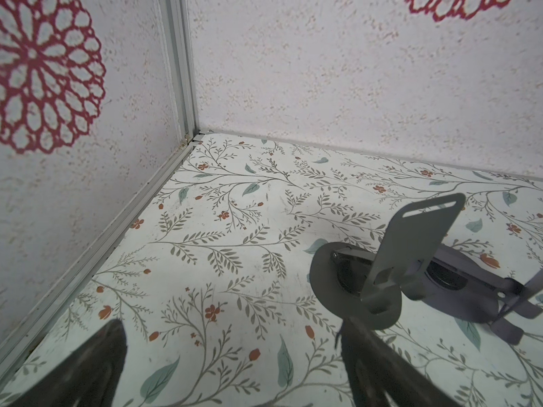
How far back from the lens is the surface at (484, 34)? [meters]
About 0.341 meters.

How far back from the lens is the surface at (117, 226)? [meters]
About 0.305 meters.

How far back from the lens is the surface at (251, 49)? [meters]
About 0.380 meters.

